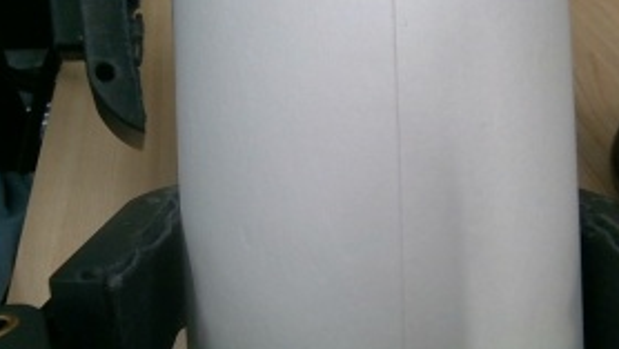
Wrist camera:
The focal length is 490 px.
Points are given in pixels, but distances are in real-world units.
The distance from the spot at pixel 381,287 to the spot at pixel 1,192 is 31.5 cm.
The distance from the camera to the spot at pixel 1,192 comes out to 30.7 cm.
From where the picture was taken, the spot at pixel 464,16 is about 6.7 cm away.
The spot at pixel 283,21 and the spot at pixel 401,330 are 4.6 cm apart.
